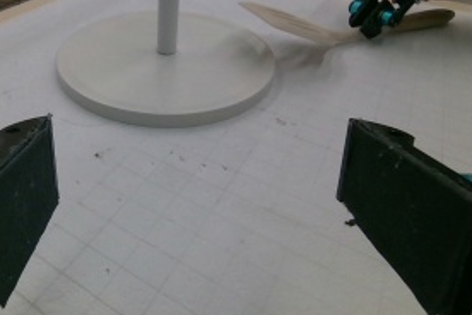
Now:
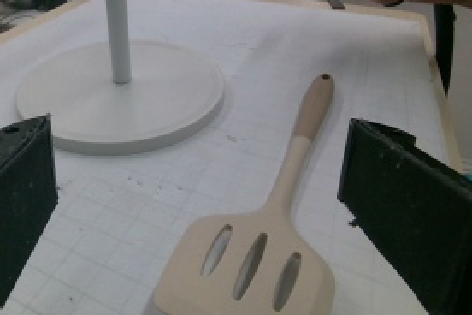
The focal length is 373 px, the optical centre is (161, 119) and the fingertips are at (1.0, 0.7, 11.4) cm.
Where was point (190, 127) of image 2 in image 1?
[237, 106]
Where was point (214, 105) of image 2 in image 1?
[264, 85]
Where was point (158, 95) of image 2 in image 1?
[204, 69]
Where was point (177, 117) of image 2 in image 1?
[223, 94]
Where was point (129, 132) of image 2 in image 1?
[172, 105]
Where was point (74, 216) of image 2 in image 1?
[113, 186]
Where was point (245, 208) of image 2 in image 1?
[294, 195]
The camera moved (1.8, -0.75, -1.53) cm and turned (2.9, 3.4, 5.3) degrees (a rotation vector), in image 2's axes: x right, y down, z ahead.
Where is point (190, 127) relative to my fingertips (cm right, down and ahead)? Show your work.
In image 1: (237, 106)
Lens distortion: small
With the camera's turn undone = (237, 106) rotated by (-2.9, -3.4, -5.3) degrees = (214, 119)
Disparity in x = 214 - 190 = 24 px
Pixels from centre = 214 - 161 = 53 px
Depth = (focal length · move right - pixels from centre · move ahead) / disparity = (373 · 1.8 - 53 · (-1.53)) / 24 = (671.4 - (-81.09)) / 24 = 752.49 / 24 = 31.4 cm
Right of the camera = (x - centre x) · depth / focal length = (190 - 161) · 31.4 / 373 = 2.4 cm
Down from the camera = (y - centre y) · depth / focal length = (127 - 119) · 31.4 / 373 = 0.7 cm
From the fingertips = (right, down, depth) - fingertips = (2.4, 0.7, 31.4) - (1.0, 0.7, 11.4) = (1.4, 0.0, 20.0) cm
Between the fingers? no
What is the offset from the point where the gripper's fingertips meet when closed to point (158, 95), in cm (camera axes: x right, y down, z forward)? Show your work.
In image 1: (204, 69)
Lens distortion: small
With the camera's turn undone = (204, 69) rotated by (-2.9, -3.4, -5.3) degrees = (178, 86)
Disparity in x = 178 - 158 = 20 px
Pixels from centre = 178 - 161 = 17 px
Depth = (focal length · move right - pixels from centre · move ahead) / disparity = (373 · 1.8 - 17 · (-1.53)) / 20 = (671.4 - (-26.01)) / 20 = 697.41 / 20 = 34.9 cm
Right of the camera = (x - centre x) · depth / focal length = (158 - 161) · 34.9 / 373 = -0.3 cm
Down from the camera = (y - centre y) · depth / focal length = (95 - 119) · 34.9 / 373 = -2.2 cm
From the fingertips = (right, down, depth) - fingertips = (-0.3, -2.2, 34.9) - (1.0, 0.7, 11.4) = (-1.3, -2.9, 23.5) cm
Between the fingers? no
